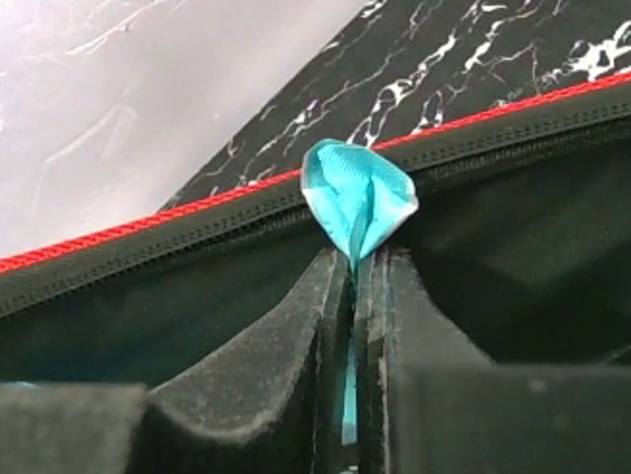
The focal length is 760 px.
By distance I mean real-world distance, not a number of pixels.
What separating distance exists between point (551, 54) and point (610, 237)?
1.434 ft

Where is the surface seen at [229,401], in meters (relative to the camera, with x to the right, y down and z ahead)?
(-0.008, 0.016, 0.076)

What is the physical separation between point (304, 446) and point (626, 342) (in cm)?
10.7

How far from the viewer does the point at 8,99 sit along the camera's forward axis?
0.600 meters

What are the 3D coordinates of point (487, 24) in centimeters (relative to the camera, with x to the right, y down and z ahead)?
(14.0, -17.3, 59.5)

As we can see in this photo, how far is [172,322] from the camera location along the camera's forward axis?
0.163 meters

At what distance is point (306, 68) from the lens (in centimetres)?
68.2

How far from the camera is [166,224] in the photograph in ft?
0.490

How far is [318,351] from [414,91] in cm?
52.4

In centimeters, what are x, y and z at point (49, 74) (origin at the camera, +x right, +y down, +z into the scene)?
(-20.7, -12.8, 60.5)

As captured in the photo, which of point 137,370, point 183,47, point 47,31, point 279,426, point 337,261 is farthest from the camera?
point 183,47

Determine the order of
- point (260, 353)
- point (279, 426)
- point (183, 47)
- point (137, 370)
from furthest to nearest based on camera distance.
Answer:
point (183, 47) > point (137, 370) > point (260, 353) > point (279, 426)

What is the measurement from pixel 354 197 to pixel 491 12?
0.519 m

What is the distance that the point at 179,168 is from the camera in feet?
2.269

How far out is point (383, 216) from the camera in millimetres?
131

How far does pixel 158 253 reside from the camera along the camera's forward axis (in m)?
0.148

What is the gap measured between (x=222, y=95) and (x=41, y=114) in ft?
0.505

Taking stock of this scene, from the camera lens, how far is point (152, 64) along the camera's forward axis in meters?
0.646

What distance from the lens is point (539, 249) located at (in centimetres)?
14.7

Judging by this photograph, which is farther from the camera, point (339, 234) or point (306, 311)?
point (339, 234)

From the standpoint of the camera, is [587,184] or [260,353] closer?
[260,353]

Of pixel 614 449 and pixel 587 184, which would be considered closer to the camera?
pixel 614 449
